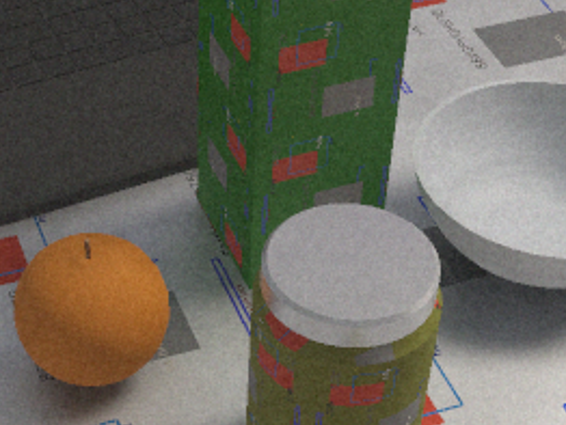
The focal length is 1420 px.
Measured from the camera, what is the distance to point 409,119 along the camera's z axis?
2.710ft

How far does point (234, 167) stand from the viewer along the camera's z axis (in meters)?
0.691

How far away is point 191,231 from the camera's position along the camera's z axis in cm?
74.7

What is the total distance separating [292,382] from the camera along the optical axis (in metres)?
0.559

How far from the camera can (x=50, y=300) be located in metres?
0.623

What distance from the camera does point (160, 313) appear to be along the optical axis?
642 millimetres

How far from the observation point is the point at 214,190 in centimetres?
73.2

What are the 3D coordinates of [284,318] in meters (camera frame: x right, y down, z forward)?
(0.000, 0.041, 0.545)

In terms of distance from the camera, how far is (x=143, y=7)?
0.877m

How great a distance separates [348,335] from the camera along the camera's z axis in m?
0.536
